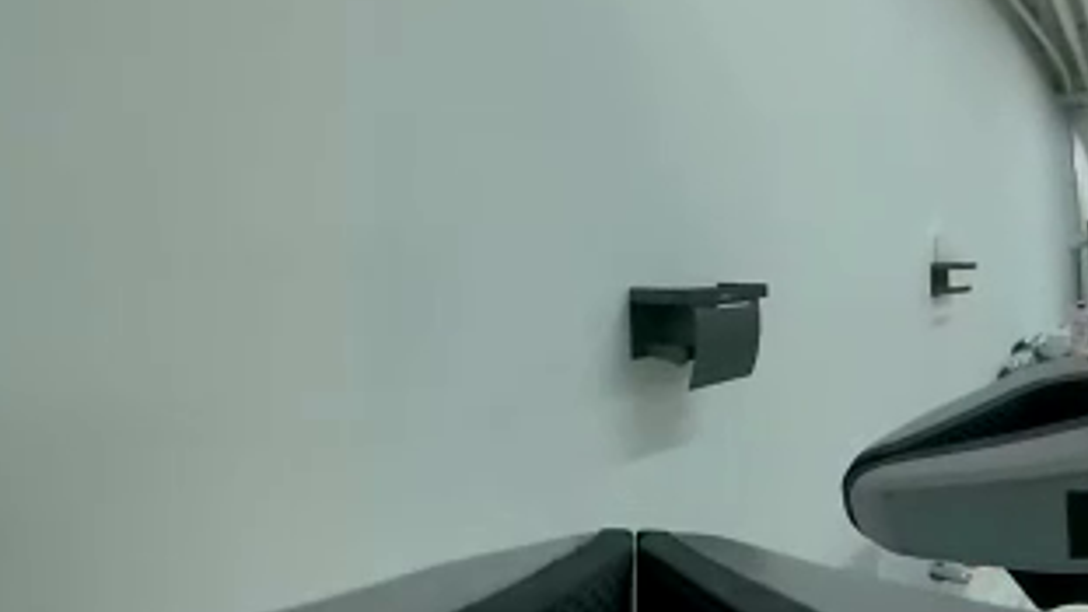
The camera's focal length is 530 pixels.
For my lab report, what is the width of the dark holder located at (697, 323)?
17.6 cm
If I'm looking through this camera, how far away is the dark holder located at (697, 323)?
64.3 cm
